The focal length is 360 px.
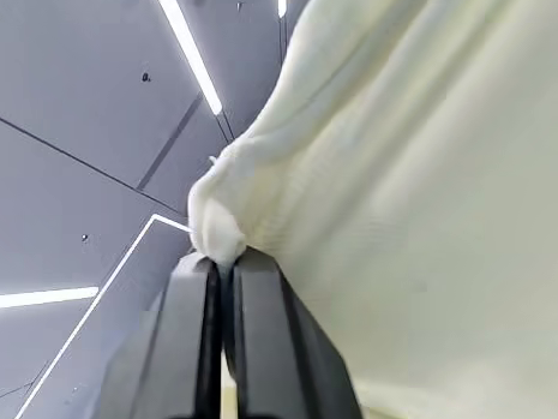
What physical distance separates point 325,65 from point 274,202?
0.04 metres

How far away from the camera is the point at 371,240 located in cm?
10.1

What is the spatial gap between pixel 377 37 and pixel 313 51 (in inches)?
0.68

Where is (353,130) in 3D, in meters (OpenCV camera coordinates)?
(0.019, -0.020, 0.097)

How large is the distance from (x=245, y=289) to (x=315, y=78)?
5.4 cm

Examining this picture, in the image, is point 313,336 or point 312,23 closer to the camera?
point 313,336

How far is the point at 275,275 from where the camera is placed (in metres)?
0.07

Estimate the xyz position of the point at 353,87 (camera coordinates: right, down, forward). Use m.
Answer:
(0.018, -0.030, 0.096)

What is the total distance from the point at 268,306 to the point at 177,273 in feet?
0.07

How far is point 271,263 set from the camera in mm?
77

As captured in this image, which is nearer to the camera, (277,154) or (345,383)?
(345,383)

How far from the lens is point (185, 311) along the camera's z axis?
0.221ft

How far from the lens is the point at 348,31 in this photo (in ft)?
0.31

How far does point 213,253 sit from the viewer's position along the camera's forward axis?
80 mm

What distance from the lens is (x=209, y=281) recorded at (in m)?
0.07

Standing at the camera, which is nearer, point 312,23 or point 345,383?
point 345,383

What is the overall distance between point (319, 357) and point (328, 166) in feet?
0.17

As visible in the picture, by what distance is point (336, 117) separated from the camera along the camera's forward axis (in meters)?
0.10

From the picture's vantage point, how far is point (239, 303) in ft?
0.23

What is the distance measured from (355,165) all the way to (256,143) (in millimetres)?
27

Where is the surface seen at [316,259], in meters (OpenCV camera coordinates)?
(0.010, 0.014, 0.100)
